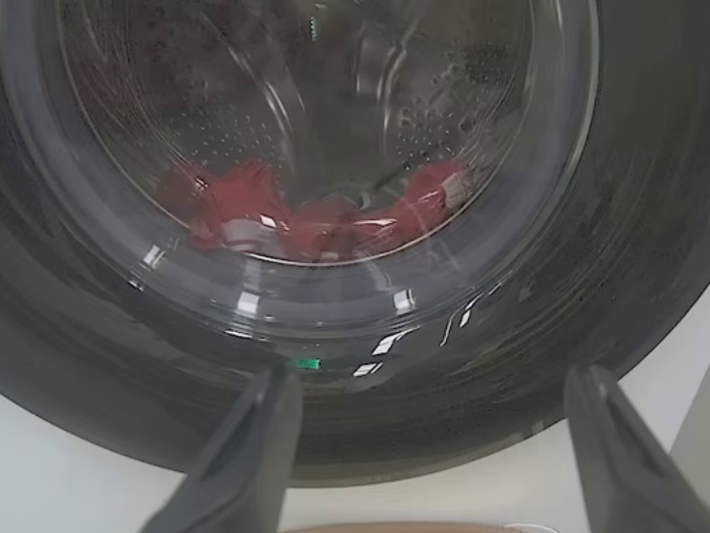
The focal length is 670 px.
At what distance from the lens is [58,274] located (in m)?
0.40

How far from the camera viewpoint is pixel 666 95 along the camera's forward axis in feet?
1.12

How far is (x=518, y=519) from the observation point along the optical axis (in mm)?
542

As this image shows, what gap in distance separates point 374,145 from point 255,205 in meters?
0.10

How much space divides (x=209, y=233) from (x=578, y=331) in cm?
27.3

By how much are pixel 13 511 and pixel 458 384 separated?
1.153 ft

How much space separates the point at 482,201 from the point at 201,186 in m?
0.20

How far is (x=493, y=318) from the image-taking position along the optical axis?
41.7 centimetres

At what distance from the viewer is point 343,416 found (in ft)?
1.42

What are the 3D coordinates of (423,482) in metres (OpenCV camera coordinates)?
(0.053, 0.171, 0.512)

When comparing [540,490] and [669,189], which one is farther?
[540,490]

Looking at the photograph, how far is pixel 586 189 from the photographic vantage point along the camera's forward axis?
0.38m

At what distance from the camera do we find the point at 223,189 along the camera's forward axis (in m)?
0.51

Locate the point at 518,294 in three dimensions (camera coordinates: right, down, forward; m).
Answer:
(0.102, 0.018, 0.412)

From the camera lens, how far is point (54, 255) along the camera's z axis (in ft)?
1.30

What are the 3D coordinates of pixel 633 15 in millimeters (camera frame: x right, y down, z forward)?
(139, -125, 331)

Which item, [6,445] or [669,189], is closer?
[669,189]

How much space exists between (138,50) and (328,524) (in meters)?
0.37

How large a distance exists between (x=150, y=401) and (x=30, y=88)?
7.39 inches

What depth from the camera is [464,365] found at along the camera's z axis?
417 mm
